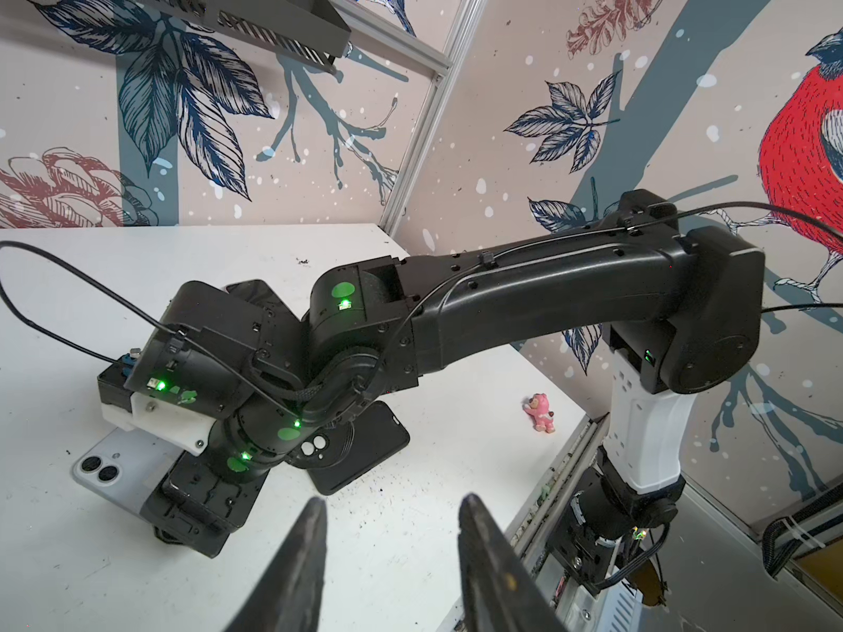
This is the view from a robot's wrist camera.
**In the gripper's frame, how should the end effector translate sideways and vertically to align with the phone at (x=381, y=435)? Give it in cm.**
left: 0.9 cm, then down: 27.4 cm

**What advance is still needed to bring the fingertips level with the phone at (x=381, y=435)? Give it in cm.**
29.9 cm

